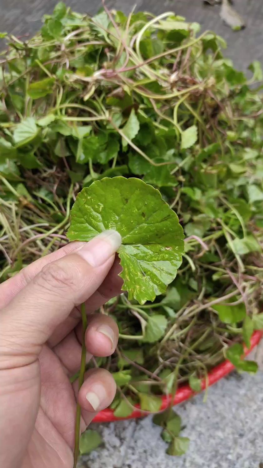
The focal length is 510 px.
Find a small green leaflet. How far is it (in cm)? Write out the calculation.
Pixel: (134, 229)
Opposite edges: (94, 183), (171, 281)
Apparent size = sqrt((171 - 94)**2 + (281 - 183)**2) = 125 px
Physical size ~ 4.8 cm
Distance = focal length * physical size / apparent size = 510 * 4.8 / 125 = 19.6 cm
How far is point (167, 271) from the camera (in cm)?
19.6
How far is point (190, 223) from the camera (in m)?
0.296
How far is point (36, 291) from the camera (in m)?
0.191
